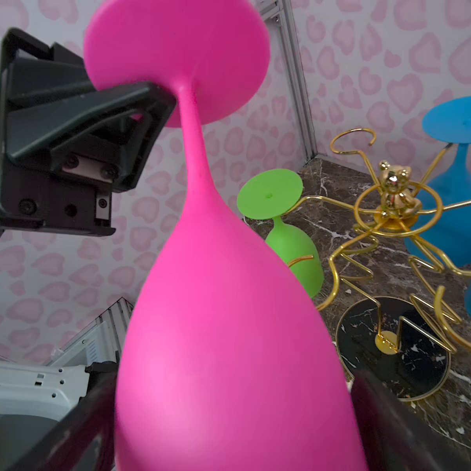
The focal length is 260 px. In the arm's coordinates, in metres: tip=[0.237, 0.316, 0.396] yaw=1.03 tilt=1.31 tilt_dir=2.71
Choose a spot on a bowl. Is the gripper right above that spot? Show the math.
Bowl: pixel (229, 326)
Going straight down, the gripper lands at: (232, 387)
Gap right in the picture ≈ 0.014 m
Gap up in the picture ≈ 0.000 m
Picture right, in the arm's axes = (cos(yaw), sin(yaw)) = (cos(1.03), sin(1.03)) = (0.515, 0.857)
Picture up, in the arm's axes = (-sin(yaw), cos(yaw)) = (-0.857, 0.515)
Move = gap right · picture right + gap up · picture up = 0.014 · (0.515, 0.857) + 0.000 · (-0.857, 0.515) = (0.007, 0.012) m
New position = tip + move = (0.237, 0.316) + (0.007, 0.012) = (0.244, 0.328) m
Distance to move = √(0.007² + 0.012²) = 0.014 m
Lined up (within 0.02 m)? 0.014 < 0.02, so yes
